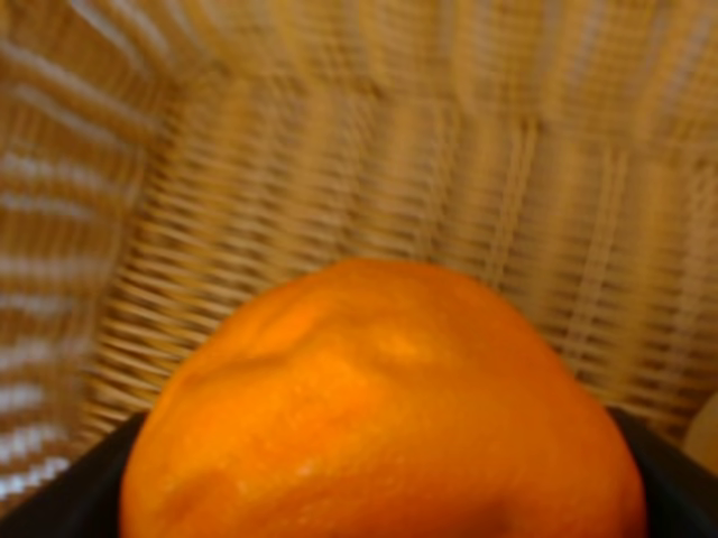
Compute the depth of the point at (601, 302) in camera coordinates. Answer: 187 millimeters.
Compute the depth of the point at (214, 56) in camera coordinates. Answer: 203 millimeters.
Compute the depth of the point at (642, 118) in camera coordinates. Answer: 183 millimeters.
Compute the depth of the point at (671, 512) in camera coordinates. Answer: 95 millimeters.
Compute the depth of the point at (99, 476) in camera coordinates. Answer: 96 millimeters.
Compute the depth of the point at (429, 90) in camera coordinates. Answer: 196 millimeters.
